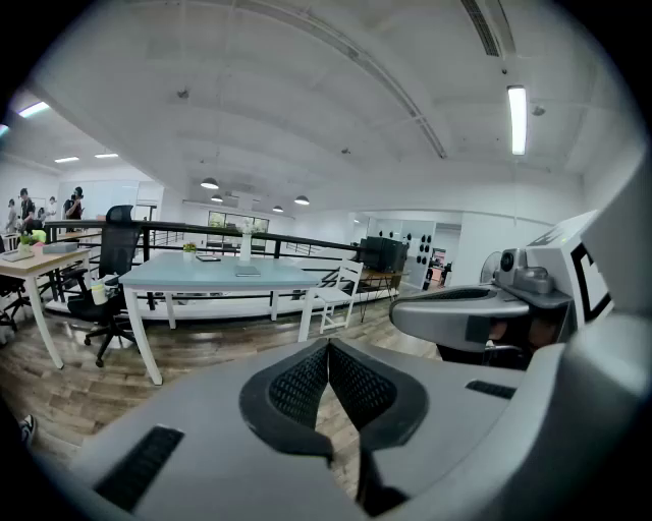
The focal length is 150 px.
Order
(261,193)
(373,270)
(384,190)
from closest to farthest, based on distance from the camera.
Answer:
(373,270) → (384,190) → (261,193)

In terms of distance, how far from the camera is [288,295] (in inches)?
87.65

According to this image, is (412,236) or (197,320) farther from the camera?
(412,236)

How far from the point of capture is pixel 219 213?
573.7cm

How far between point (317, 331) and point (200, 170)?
19.879 feet

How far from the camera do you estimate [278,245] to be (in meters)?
1.771

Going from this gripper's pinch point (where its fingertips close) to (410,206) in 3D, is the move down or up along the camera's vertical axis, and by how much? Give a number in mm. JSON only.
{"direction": "up", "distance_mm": 1425}

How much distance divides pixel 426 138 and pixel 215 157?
220.24 inches

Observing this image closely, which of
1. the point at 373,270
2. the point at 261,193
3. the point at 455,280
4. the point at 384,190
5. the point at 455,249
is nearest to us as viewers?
the point at 373,270

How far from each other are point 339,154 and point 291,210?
3.256 metres

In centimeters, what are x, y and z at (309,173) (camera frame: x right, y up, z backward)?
(-58.9, 315.8, -495.9)

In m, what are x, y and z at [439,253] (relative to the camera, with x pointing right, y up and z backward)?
(4.088, 0.329, -4.818)

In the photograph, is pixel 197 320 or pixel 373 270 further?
pixel 373 270

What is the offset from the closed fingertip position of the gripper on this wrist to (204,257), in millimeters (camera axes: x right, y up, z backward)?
(-999, 95, -957)

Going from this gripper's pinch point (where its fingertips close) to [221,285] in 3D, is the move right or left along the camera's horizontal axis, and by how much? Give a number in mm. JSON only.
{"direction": "left", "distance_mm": 559}

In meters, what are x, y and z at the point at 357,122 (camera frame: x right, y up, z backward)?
(0.647, 2.931, -2.517)

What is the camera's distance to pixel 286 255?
1.907m

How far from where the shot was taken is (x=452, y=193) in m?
2.515

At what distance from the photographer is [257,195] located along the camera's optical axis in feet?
19.782

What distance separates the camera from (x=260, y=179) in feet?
17.713

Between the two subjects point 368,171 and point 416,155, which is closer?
point 416,155

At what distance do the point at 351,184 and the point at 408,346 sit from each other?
4.636 meters

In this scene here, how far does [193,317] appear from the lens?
125.9cm

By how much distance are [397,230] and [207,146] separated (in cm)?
678.3

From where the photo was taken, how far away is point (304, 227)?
20.361 feet

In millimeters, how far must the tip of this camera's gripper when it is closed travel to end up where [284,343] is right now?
1536

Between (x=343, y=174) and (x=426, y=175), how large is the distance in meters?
2.749
